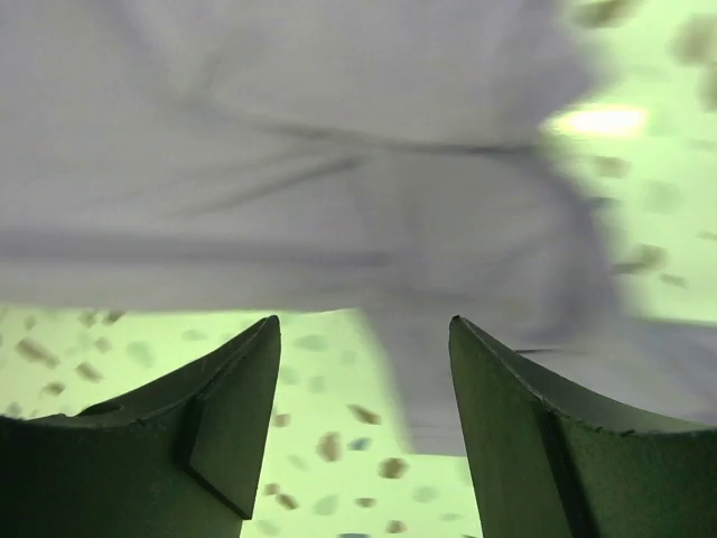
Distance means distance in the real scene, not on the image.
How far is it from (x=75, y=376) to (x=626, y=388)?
1.086 ft

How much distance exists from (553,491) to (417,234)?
167 millimetres

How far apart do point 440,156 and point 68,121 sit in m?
0.208

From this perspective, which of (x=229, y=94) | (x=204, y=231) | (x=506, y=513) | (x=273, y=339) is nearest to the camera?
(x=506, y=513)

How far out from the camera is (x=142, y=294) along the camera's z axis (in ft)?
0.861

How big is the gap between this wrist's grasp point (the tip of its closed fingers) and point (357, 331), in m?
0.095

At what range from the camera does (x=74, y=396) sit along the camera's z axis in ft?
0.952

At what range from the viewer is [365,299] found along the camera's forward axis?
238 mm

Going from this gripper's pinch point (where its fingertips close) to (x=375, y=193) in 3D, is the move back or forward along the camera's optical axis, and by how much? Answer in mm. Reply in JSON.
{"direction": "forward", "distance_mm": 75}

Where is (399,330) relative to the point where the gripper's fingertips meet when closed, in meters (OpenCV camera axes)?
(0.019, 0.011, 0.090)

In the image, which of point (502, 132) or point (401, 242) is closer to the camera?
point (502, 132)

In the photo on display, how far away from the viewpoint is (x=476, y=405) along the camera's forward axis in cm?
11.4

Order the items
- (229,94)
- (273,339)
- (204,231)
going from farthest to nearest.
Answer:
(204,231), (229,94), (273,339)

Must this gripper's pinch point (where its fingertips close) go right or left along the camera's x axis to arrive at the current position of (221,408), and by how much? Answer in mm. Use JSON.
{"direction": "left", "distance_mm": 29}

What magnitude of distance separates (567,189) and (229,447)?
18.5cm

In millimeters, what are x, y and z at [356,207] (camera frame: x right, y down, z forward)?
(-6, -35, 228)

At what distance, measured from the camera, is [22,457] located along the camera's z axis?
0.144 feet

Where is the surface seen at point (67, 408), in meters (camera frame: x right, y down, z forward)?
(-0.202, 0.089, 0.293)

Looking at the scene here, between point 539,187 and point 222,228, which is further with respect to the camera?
point 222,228

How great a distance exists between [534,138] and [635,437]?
18.5 cm

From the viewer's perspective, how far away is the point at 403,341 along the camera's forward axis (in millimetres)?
240

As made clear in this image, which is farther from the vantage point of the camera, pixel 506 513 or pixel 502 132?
pixel 502 132

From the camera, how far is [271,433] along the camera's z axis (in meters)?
0.269

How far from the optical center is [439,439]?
0.821 feet

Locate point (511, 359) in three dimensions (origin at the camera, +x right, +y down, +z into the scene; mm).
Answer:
(34, 20, 105)

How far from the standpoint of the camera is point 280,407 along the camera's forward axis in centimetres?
26.4

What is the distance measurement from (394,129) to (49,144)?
0.199m
